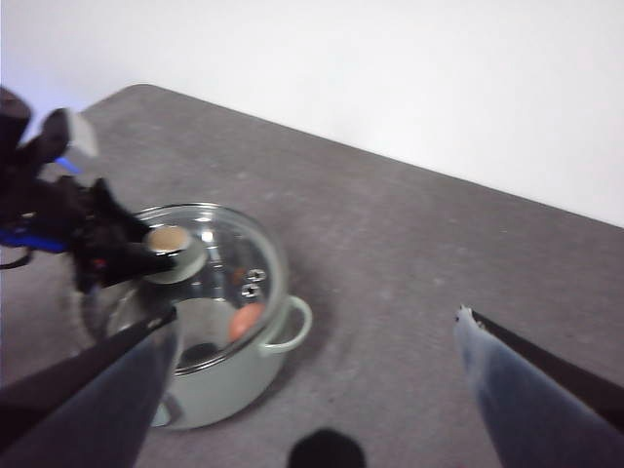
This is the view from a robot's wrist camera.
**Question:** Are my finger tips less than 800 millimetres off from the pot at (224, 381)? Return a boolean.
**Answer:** true

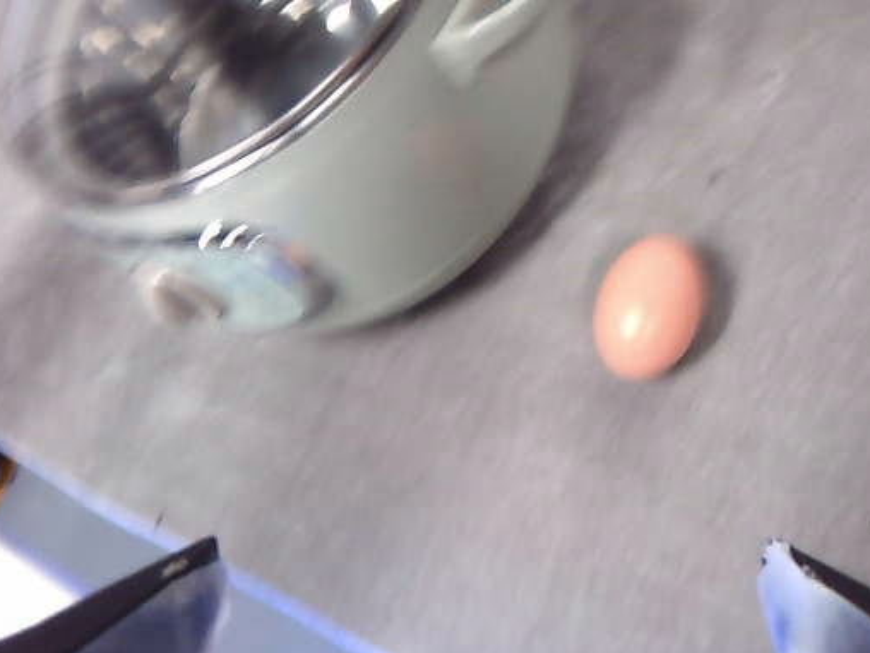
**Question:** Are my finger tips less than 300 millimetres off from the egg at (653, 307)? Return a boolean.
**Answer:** true

